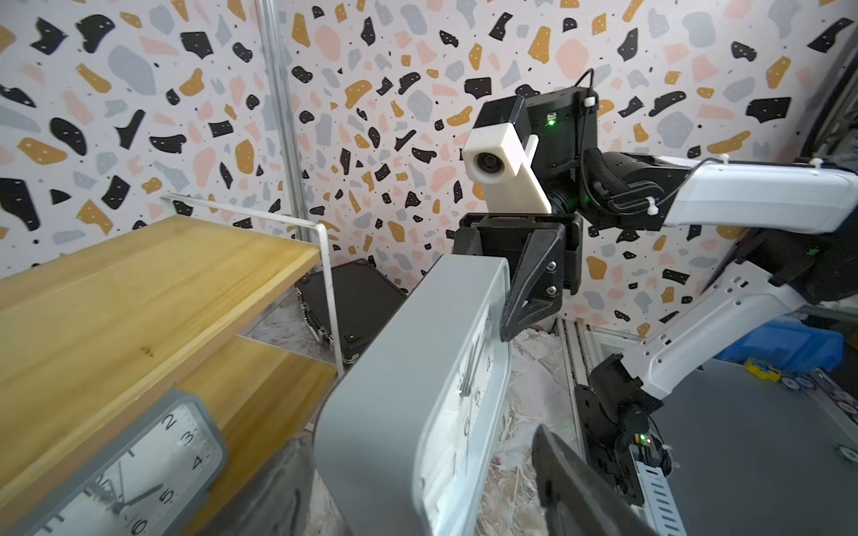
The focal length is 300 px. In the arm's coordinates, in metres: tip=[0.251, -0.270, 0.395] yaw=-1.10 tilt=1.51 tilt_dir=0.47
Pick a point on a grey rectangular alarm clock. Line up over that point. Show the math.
Grey rectangular alarm clock: pixel (406, 425)
Spot straight below the gripper: (424, 448)
Gap right in the picture ≈ -0.005 m
Gap up in the picture ≈ 0.004 m
Picture right, in the arm's axes = (cos(yaw), sin(yaw)) = (cos(-1.10), sin(-1.10)) = (0.454, -0.891)
Picture up, in the arm's axes = (-sin(yaw), cos(yaw)) = (0.891, 0.454)
Move = gap right · picture right + gap up · picture up = -0.005 · (0.454, -0.891) + 0.004 · (0.891, 0.454) = (0.001, 0.006) m
New position = tip + move = (0.251, -0.270) + (0.001, 0.006) = (0.252, -0.264) m
Length of the move = √(0.001² + 0.006²) = 0.006 m
Lined up before the move (within 0.02 m)? 0.006 < 0.02, so yes
